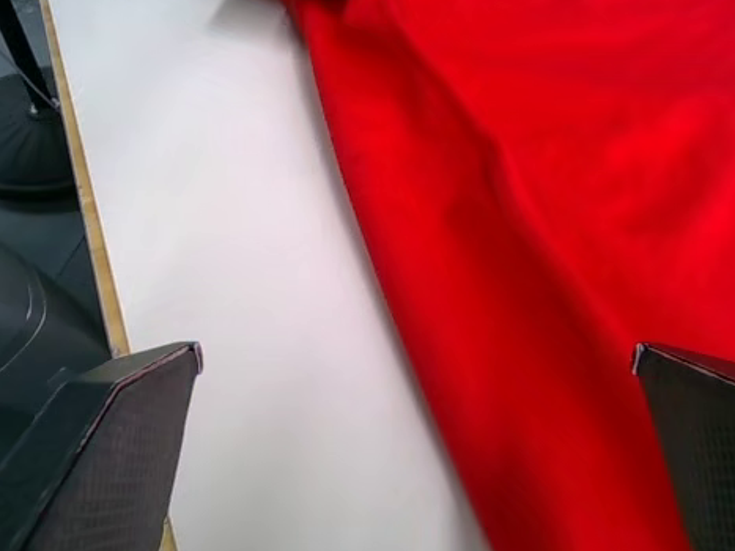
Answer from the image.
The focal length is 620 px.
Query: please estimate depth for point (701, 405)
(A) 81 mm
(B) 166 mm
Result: A
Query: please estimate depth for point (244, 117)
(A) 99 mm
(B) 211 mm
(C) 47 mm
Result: B
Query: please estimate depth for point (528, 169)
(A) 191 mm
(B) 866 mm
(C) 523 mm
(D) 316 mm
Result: A
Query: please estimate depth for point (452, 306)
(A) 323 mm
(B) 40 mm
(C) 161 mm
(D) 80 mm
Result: C
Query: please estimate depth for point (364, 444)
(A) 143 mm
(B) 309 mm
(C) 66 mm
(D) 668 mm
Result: A
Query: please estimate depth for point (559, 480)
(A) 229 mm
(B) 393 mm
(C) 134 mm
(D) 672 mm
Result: C
